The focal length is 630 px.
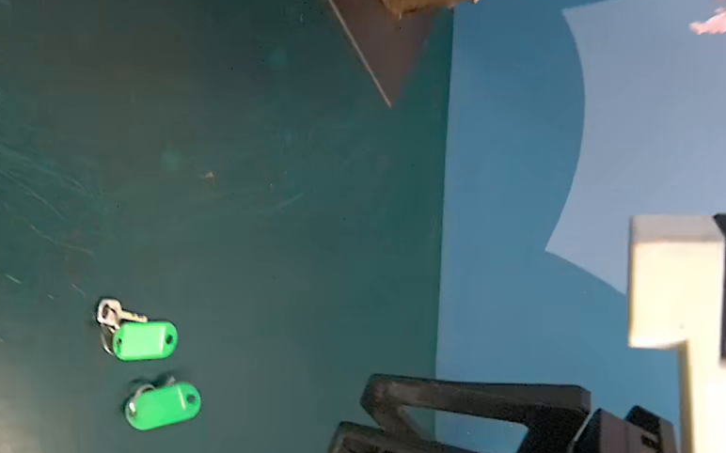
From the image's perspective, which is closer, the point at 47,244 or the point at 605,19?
the point at 47,244

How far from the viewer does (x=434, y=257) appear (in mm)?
653

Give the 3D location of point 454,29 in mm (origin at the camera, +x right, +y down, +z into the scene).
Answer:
(88, -187, 674)

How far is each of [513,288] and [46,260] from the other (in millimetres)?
491

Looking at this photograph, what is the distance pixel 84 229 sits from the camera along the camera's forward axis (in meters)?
0.341

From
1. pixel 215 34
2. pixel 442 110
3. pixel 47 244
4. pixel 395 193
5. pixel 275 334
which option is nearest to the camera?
pixel 47 244

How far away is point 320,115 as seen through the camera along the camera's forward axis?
0.491m

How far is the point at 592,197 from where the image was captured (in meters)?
0.640

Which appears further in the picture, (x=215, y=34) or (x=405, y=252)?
(x=405, y=252)

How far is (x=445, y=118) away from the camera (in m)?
0.642

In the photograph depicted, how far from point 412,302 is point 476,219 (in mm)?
125

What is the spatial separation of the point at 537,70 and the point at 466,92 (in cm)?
7.1

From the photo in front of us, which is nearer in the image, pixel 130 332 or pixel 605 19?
pixel 130 332

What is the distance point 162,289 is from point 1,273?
0.341 ft

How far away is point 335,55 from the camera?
497mm

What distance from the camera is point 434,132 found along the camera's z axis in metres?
0.627

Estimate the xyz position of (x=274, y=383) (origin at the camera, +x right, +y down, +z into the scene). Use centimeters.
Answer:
(-7.2, 11.6, 48.3)

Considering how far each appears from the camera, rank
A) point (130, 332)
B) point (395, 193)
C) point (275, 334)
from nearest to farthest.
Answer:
point (130, 332)
point (275, 334)
point (395, 193)

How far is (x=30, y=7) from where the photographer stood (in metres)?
0.304

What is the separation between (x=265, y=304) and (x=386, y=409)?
238 millimetres

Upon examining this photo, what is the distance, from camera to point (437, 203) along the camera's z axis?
646 millimetres

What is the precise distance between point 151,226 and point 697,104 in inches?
18.62

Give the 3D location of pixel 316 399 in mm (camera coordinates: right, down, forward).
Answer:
(-43, 138, 528)
